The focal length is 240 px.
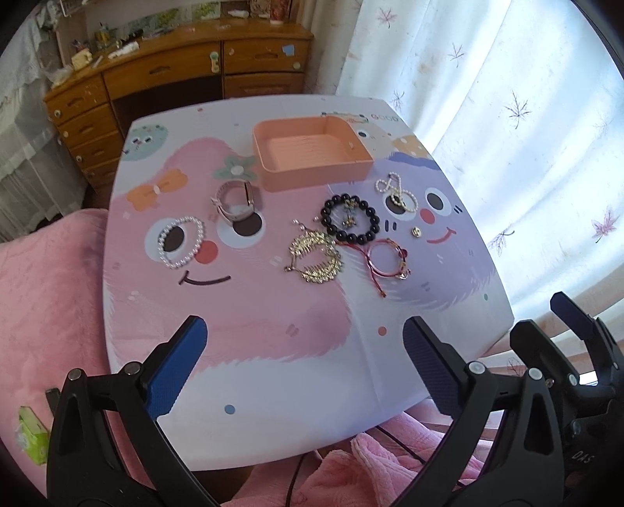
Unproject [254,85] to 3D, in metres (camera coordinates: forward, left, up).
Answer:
(0.820, 0.216, 0.656)

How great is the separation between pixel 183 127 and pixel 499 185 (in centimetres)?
63.6

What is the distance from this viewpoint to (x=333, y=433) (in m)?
0.223

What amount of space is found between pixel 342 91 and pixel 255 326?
2.291ft

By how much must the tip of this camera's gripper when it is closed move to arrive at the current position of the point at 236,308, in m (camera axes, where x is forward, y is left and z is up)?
(0.145, 0.084, -0.043)

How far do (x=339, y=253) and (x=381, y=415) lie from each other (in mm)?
233

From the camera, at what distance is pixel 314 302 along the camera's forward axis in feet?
0.970

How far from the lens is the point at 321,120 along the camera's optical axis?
0.409 m

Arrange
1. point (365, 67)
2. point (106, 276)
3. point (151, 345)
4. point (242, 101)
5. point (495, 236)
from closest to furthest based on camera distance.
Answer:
1. point (151, 345)
2. point (106, 276)
3. point (495, 236)
4. point (242, 101)
5. point (365, 67)

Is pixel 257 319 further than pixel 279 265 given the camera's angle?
No

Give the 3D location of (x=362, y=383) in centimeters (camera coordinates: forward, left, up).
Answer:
(25.7, -7.0, -17.3)

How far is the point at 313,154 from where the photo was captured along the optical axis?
1.349 feet

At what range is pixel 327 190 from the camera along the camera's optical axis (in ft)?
1.250

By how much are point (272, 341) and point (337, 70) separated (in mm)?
758

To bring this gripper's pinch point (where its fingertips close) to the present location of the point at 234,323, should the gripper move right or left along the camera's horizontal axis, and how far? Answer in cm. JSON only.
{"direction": "left", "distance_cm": 8.5}

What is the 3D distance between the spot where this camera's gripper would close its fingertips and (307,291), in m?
0.172

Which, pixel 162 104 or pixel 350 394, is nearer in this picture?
pixel 350 394

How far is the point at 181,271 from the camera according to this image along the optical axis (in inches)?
11.14

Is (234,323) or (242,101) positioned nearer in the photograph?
(234,323)

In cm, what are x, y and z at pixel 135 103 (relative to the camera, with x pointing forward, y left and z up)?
(68.0, 71.6, 58.9)

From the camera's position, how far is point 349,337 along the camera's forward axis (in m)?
0.282

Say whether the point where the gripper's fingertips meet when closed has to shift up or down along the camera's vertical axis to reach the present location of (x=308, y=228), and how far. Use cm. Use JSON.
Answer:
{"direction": "up", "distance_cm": 5.8}

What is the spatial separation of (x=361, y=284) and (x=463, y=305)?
0.193 meters

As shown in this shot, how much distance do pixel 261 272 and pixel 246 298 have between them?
3.9cm

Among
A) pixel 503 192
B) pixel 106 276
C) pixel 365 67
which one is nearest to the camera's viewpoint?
pixel 106 276

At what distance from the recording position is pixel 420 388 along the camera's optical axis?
10.29 inches

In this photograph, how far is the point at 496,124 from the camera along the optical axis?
0.955ft
